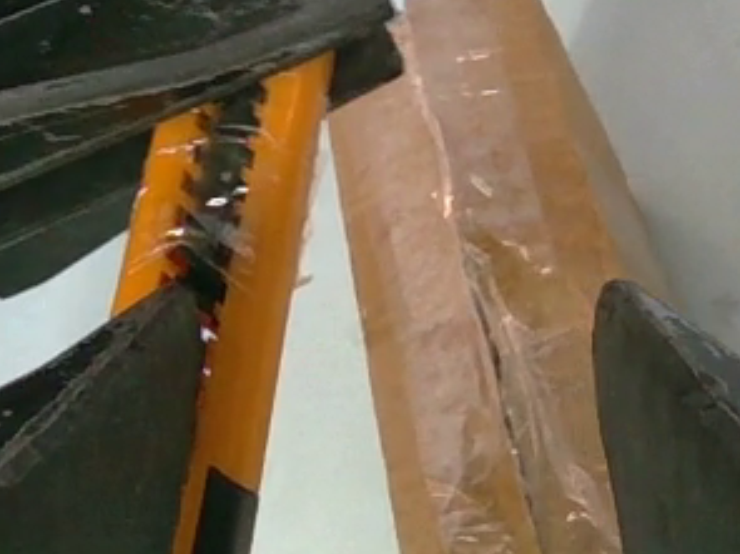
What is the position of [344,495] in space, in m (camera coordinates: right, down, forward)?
(-0.011, 0.095, 0.490)

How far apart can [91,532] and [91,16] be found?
0.08 m

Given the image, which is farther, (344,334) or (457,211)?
(344,334)

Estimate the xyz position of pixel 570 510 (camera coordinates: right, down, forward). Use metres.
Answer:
(0.047, 0.054, 0.259)

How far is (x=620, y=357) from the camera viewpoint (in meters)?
0.13

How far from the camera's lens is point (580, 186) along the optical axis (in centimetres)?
29.3

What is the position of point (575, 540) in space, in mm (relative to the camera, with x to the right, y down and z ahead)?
(48, 61, 256)

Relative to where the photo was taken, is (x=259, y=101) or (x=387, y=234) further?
(x=387, y=234)

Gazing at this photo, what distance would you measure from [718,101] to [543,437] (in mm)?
256

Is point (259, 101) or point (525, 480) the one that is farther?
point (525, 480)

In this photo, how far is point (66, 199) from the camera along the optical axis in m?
0.17

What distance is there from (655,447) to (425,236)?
188 millimetres

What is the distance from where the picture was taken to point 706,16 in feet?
1.58

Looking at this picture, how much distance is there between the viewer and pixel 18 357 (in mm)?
620

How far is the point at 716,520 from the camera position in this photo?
94 mm

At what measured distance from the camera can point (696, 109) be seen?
470mm

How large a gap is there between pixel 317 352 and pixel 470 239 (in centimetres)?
24.2

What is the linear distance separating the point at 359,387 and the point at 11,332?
0.785 feet

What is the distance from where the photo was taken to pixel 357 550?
18.75 inches

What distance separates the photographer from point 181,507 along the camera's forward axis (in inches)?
5.53

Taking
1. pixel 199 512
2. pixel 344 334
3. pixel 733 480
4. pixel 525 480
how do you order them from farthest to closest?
pixel 344 334 > pixel 525 480 > pixel 199 512 > pixel 733 480

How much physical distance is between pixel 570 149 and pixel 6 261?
17.2cm

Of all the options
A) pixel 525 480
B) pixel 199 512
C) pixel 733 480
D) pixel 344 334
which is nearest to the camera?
pixel 733 480
